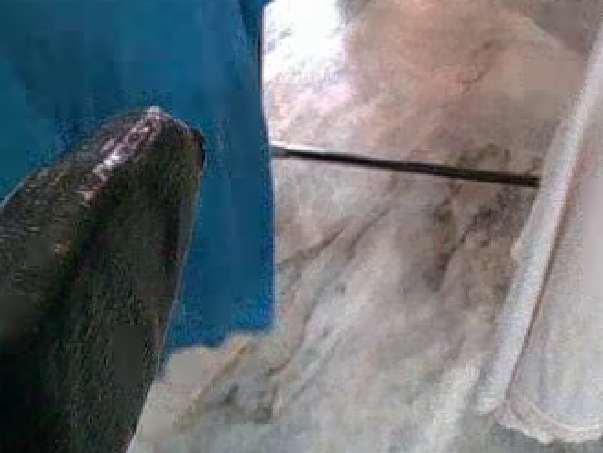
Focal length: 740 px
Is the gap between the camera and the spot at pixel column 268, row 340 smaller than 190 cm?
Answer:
Yes.
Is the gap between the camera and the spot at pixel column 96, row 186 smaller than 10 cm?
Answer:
Yes.
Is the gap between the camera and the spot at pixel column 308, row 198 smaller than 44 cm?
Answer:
No.
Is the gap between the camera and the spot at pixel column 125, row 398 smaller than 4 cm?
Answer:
No.
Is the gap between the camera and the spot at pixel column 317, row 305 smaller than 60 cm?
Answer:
No.
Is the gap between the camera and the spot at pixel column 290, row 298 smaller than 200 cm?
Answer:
Yes.
